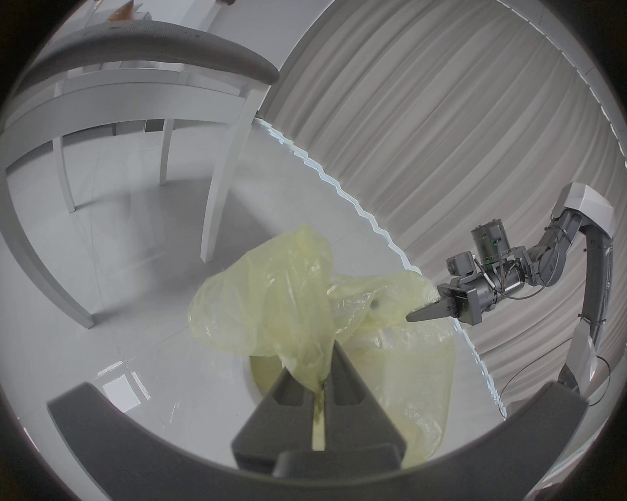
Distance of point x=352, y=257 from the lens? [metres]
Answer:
about 0.817m
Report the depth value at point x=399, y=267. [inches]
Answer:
about 43.4in
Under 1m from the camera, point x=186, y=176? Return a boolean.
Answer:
true
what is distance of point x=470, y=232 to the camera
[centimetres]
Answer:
about 89.8cm
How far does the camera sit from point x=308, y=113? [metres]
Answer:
about 1.292m
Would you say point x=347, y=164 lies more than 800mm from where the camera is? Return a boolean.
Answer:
true
